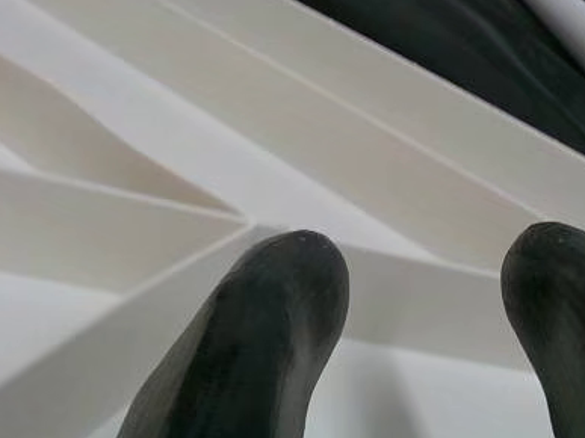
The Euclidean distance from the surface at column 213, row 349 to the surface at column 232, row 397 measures 0.7cm.
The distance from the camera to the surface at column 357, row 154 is 22.0cm.
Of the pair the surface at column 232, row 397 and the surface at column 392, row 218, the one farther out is the surface at column 392, row 218.
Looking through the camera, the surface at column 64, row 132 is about 18.9cm away.
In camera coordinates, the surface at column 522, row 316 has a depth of 9.1cm.
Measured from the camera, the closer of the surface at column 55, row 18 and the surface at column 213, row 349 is the surface at column 213, row 349.
